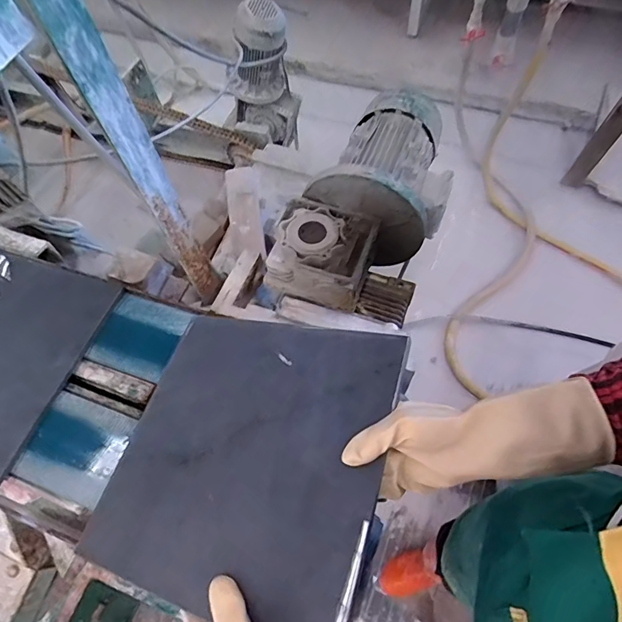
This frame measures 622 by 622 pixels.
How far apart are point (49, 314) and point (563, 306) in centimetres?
173.3

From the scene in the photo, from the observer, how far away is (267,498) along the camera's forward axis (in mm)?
416

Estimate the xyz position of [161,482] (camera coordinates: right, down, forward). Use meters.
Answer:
(-0.162, 0.186, 0.459)

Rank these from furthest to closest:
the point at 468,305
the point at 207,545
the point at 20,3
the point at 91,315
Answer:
the point at 468,305, the point at 91,315, the point at 207,545, the point at 20,3

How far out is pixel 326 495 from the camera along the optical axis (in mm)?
394

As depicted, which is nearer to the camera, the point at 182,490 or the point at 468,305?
the point at 182,490

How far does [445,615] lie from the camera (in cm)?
104.8

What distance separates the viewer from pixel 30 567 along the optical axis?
80.0cm

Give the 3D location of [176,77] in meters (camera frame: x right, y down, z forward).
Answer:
(-0.628, -1.088, 1.975)

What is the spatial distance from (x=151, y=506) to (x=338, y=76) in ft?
6.649

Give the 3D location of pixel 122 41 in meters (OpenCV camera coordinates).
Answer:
(-0.840, -1.204, 1.894)

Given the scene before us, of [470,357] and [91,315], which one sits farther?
[470,357]

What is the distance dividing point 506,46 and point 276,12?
2.825 feet

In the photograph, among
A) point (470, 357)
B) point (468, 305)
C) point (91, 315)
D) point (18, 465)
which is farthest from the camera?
point (468, 305)

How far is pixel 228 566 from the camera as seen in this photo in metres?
0.394

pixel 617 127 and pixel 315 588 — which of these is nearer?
pixel 315 588

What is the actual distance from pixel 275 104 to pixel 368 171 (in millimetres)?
1002

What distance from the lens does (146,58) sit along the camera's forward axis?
6.375ft

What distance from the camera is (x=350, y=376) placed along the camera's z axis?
454 mm

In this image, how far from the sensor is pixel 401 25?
6.939 feet

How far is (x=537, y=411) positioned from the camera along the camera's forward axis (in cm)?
36.9

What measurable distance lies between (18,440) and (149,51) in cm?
192.4

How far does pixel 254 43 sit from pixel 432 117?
2.582ft
